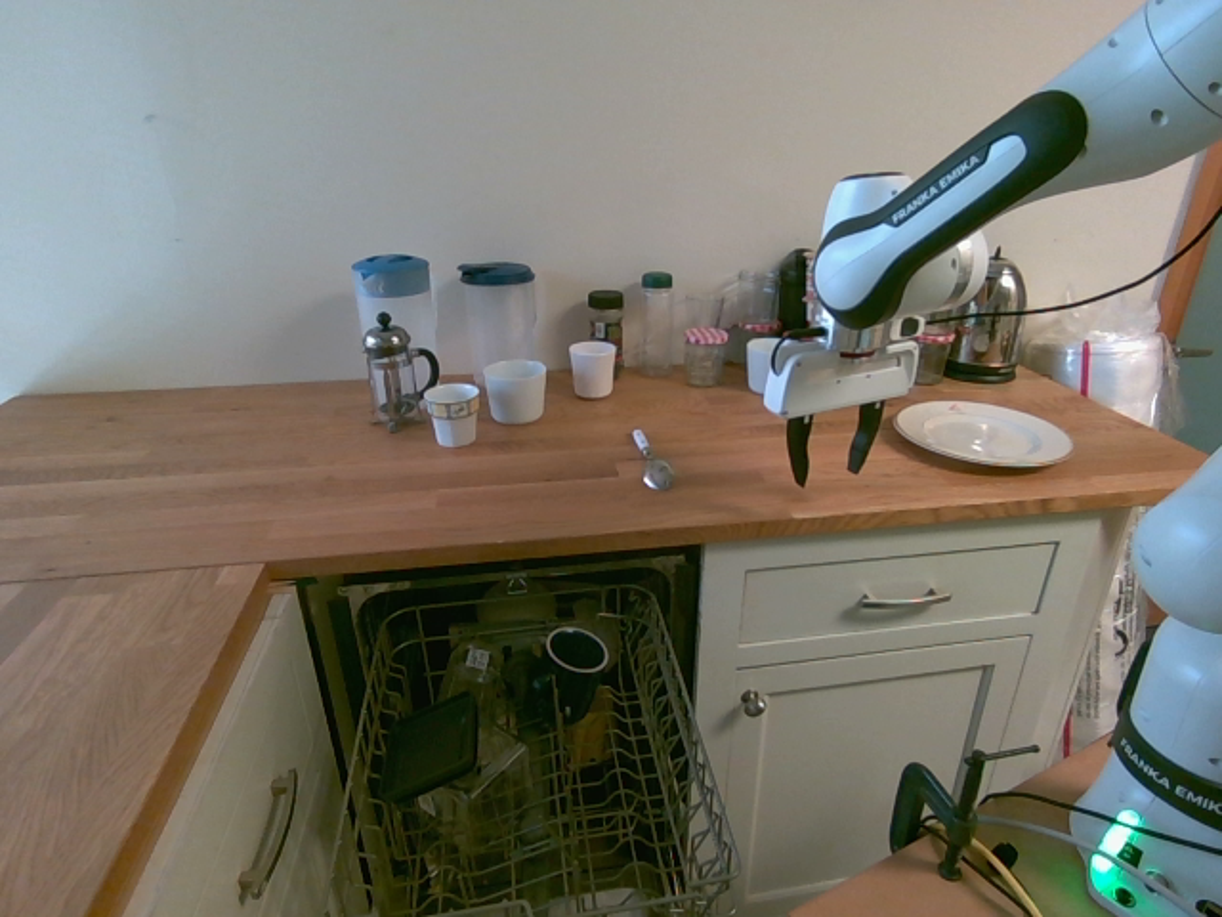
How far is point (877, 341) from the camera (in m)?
0.827
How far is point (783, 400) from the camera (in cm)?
83.7
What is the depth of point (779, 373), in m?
0.831
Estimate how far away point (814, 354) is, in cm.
83.1
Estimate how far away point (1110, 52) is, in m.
0.535
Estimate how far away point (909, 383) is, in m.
0.908
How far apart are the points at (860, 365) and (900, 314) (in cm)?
16.8
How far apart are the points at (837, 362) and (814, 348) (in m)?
0.031
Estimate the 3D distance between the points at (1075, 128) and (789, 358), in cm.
33.9
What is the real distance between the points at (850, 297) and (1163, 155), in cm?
23.9
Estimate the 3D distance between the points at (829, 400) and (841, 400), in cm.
1.7
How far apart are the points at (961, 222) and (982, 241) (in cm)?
14.4
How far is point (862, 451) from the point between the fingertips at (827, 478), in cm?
5.2
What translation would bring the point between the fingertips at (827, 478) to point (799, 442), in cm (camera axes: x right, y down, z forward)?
-4.9, -4.3, -5.5
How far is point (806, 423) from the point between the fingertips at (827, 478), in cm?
10.1
